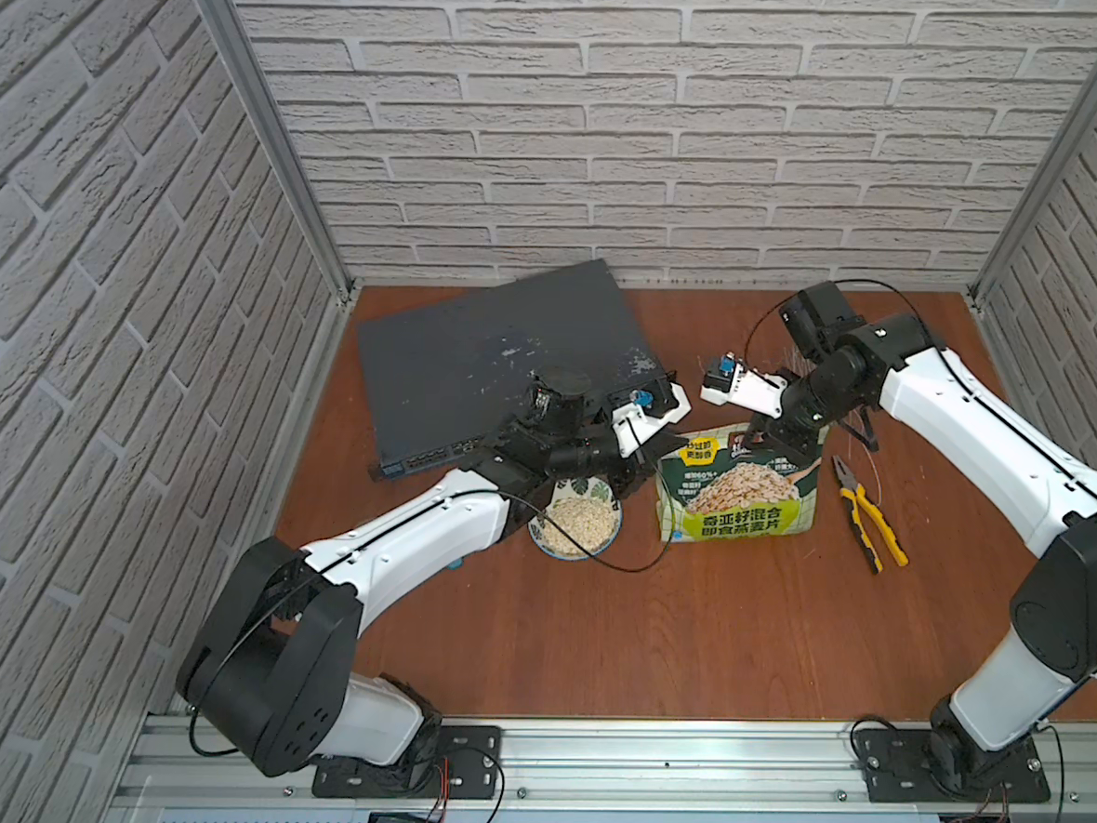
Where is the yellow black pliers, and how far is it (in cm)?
(855, 497), 95.4 cm
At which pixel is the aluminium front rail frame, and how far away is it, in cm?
(265, 775), 42.2 cm
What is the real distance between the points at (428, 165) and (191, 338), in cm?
43.0
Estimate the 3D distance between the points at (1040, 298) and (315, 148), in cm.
119.0
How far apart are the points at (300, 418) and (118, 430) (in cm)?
38.3
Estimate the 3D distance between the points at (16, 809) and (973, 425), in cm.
90.6
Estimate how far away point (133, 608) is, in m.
0.755
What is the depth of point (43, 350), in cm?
62.5
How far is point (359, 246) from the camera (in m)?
1.208
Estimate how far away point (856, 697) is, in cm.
80.8
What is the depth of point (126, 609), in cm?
74.3
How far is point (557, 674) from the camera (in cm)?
82.1
